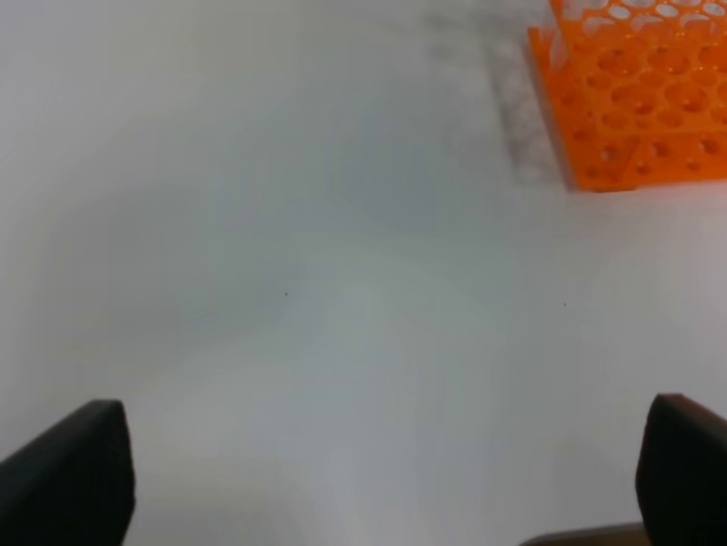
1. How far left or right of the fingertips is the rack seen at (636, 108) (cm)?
18.2 to the right
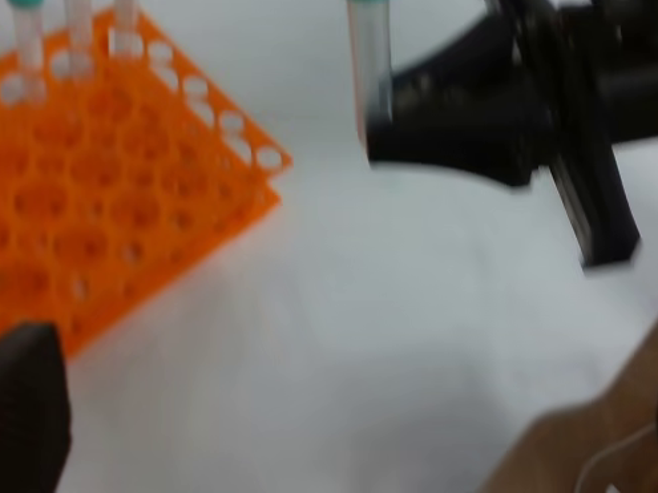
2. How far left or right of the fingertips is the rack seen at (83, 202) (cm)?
15.3 to the left
